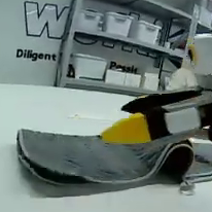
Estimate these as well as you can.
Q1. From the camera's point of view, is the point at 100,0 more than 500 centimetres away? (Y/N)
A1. N

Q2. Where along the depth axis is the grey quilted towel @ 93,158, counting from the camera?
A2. 34.5 centimetres

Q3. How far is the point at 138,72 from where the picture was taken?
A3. 327.0 centimetres

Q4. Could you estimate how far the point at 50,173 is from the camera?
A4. 27.8 centimetres

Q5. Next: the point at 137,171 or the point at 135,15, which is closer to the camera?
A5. the point at 137,171

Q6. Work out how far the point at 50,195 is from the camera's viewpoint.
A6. 25.5 centimetres

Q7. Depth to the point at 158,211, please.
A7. 25.3 centimetres

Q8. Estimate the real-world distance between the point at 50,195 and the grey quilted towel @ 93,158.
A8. 10.7 centimetres

